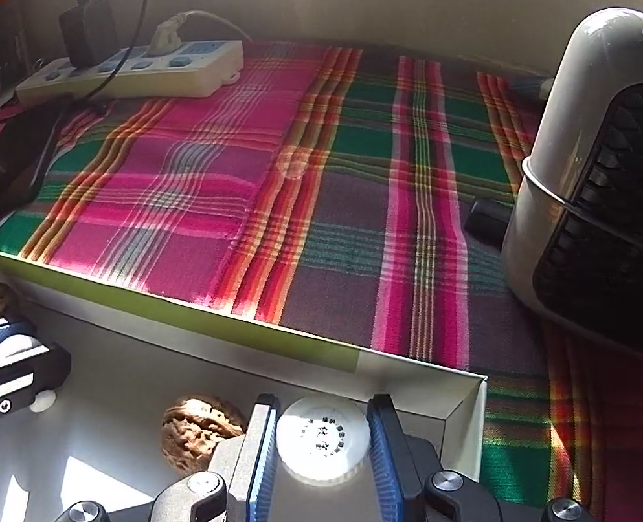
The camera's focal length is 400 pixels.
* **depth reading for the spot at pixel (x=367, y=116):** 10.5 inches
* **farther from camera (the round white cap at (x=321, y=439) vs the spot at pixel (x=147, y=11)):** the spot at pixel (x=147, y=11)
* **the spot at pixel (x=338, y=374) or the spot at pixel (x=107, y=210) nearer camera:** the spot at pixel (x=338, y=374)
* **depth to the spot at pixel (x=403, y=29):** 14.3 inches
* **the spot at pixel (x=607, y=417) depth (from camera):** 4.9 inches
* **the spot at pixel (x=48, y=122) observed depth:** 10.5 inches
